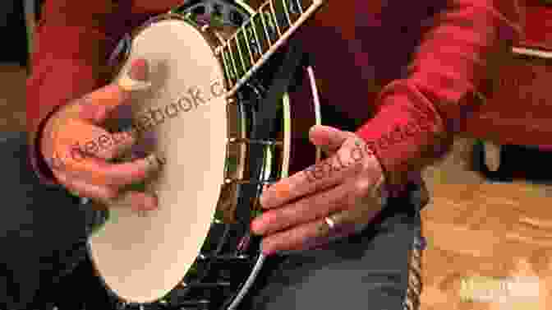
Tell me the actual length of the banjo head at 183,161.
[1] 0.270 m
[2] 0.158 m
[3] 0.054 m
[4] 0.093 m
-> 1
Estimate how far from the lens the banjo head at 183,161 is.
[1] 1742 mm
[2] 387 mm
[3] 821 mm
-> 3
